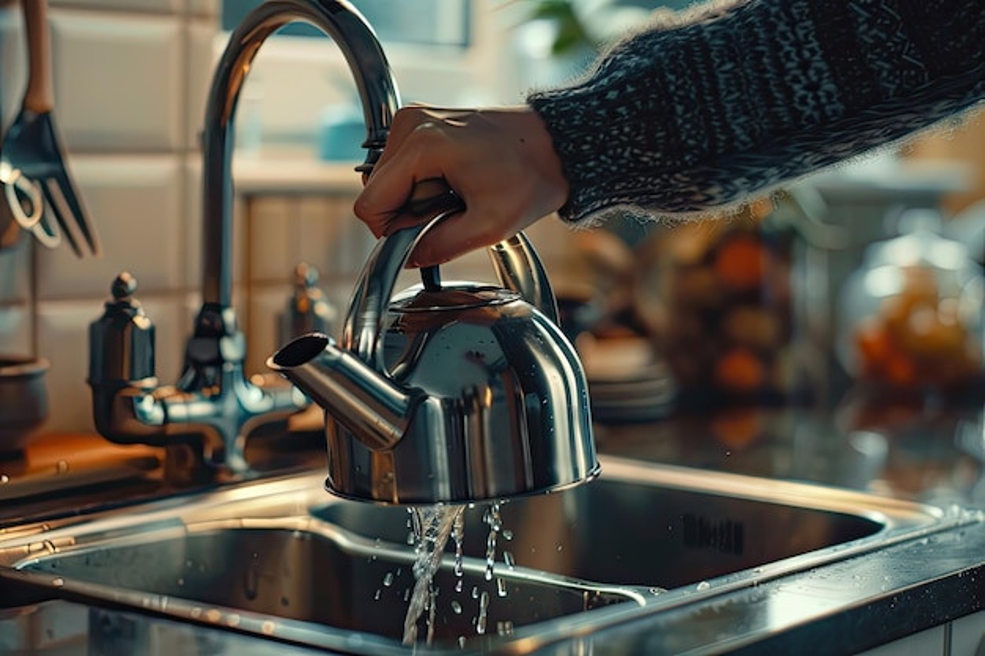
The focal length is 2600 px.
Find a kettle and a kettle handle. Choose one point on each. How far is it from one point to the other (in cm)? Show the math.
Kettle: pixel (447, 384), depth ~ 181.8 cm
Kettle handle: pixel (397, 254), depth ~ 178.8 cm
Offset in the image plane ~ 9.7 cm
Depth offset = 181.8 - 178.8 = 3.0 cm
Total distance = sqrt(offset in the image plane**2 + depth offset**2) = sqrt(9.7**2 + 3.0**2) = 10.2 cm
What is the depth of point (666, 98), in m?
1.931
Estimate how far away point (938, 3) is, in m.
1.966
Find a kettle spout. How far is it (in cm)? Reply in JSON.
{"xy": [346, 389], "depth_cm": 176.4}
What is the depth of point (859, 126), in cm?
198.3
